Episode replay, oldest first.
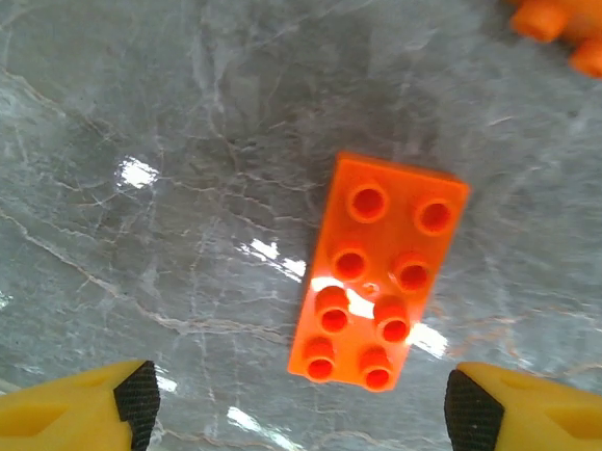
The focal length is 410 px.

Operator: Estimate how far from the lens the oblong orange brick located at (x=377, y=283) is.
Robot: approx. 10.5cm
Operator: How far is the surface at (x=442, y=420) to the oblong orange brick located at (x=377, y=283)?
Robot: approx. 6.5cm
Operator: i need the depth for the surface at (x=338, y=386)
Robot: approx. 13.0cm
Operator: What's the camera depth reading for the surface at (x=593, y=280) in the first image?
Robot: approx. 11.5cm
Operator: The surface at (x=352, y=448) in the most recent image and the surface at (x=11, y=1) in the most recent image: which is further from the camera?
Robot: the surface at (x=352, y=448) in the most recent image
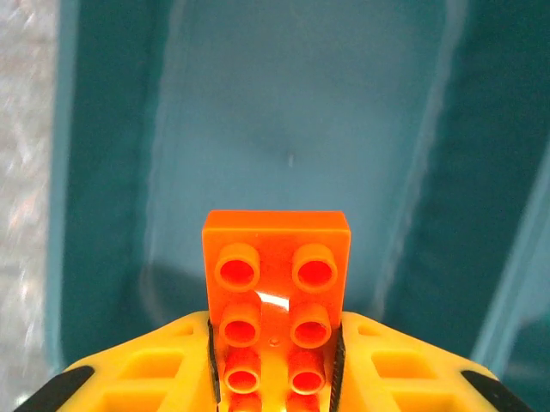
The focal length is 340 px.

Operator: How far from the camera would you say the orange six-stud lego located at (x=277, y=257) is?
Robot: approx. 7.2cm
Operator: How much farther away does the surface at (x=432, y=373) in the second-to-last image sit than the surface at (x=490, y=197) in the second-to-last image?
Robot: approx. 2.2cm
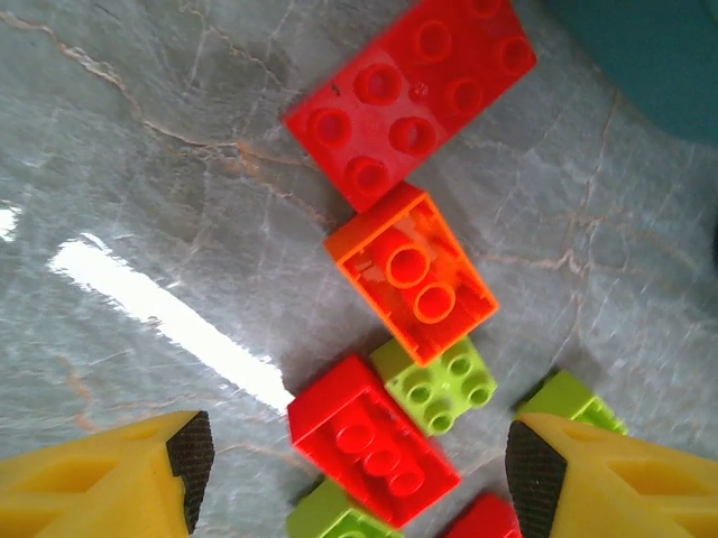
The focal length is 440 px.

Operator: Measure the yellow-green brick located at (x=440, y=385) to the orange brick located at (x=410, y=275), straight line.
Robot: approx. 4.4cm
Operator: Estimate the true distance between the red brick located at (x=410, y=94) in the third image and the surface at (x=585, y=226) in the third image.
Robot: approx. 9.4cm
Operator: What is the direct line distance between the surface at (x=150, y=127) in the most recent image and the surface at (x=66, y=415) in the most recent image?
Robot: approx. 9.6cm
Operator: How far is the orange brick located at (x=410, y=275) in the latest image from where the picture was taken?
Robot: approx. 13.0cm
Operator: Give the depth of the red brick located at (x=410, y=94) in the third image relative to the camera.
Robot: approx. 11.2cm
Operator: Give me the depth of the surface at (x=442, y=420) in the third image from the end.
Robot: approx. 13.6cm
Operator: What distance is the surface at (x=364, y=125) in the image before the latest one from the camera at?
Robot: approx. 17.0cm
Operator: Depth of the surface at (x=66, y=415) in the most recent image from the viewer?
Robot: approx. 14.1cm
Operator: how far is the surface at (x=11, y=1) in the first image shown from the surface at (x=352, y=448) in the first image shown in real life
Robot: approx. 15.9cm
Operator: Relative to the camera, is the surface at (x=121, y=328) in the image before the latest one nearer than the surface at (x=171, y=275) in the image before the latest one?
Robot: yep
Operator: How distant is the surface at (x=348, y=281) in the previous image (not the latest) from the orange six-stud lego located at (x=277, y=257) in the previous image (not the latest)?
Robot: approx. 12.6cm
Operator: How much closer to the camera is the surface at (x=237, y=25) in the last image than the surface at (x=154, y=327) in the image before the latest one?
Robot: 6.6cm
